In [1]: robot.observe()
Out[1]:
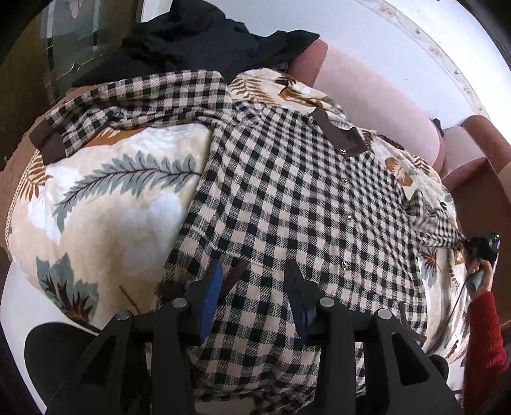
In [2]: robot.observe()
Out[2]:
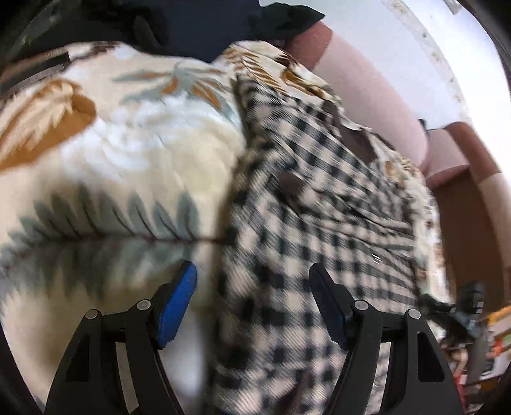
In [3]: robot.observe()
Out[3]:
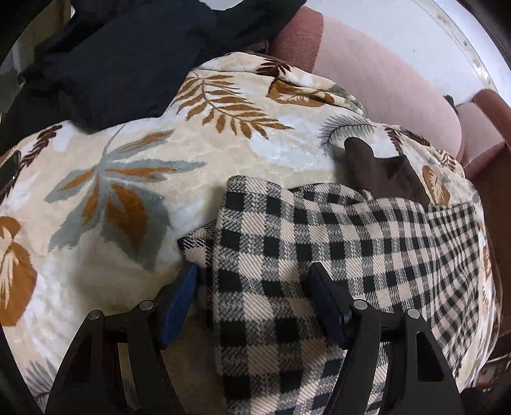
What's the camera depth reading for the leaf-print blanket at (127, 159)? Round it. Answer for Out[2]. Looks like 12 cm.
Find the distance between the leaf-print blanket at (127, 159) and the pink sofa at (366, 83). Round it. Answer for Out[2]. ~68 cm
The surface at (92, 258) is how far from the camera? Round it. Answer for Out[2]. 8 cm or so.
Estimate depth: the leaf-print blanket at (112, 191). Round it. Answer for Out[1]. I'd estimate 20 cm.
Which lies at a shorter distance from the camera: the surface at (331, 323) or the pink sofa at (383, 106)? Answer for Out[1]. I'd say the surface at (331, 323).
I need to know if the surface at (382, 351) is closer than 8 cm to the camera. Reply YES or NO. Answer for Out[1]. YES
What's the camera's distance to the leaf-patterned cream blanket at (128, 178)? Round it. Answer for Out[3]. It's roughly 14 cm from the lens.
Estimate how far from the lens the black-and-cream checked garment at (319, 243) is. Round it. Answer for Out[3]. It's 13 cm away.
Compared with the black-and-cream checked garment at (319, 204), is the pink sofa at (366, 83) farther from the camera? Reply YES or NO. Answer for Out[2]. YES
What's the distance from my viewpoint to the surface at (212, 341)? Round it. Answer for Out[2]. The depth is 10 cm.
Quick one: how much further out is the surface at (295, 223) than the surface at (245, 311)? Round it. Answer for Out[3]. 5 cm more distance.
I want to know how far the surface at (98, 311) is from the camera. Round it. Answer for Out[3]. I'd estimate 6 cm.
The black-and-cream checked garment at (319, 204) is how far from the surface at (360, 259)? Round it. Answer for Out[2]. roughly 10 cm
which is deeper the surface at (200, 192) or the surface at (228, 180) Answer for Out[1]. Farther: the surface at (228, 180)
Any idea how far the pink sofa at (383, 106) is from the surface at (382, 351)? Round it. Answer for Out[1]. It's about 79 cm.
